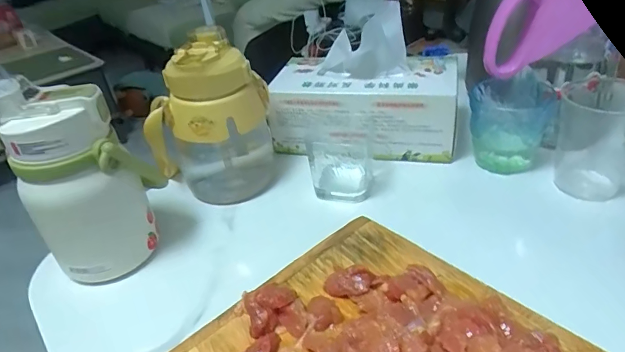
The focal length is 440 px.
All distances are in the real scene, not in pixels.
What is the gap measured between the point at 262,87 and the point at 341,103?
0.313ft

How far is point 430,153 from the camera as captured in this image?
0.539 meters

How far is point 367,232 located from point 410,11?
1918 millimetres

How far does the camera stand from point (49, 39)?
2109mm

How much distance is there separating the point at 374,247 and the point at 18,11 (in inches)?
102.23

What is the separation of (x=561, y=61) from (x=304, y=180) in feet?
1.055

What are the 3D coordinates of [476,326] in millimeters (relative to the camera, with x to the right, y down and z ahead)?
(106, 98, 286)

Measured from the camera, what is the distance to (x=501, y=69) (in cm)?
51.9

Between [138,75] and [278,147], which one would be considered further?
[138,75]

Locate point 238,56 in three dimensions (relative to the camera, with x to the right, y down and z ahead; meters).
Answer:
(-0.078, -0.126, 0.465)

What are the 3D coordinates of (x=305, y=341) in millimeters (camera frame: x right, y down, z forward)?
(-5, 120, 320)

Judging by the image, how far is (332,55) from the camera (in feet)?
1.870

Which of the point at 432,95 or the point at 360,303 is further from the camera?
the point at 432,95

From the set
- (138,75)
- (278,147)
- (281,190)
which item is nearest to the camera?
(281,190)

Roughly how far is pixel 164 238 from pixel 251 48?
174.9 centimetres

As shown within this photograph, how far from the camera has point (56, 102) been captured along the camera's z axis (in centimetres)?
35.2

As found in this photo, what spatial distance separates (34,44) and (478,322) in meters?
2.261

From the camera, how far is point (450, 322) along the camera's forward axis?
11.62 inches

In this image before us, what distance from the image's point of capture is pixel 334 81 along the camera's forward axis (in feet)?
1.816

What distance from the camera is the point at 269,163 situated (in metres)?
0.560

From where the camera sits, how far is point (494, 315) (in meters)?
0.290

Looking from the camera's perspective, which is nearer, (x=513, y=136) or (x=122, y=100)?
(x=513, y=136)

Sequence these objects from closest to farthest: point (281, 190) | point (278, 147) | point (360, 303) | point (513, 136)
point (360, 303)
point (513, 136)
point (281, 190)
point (278, 147)
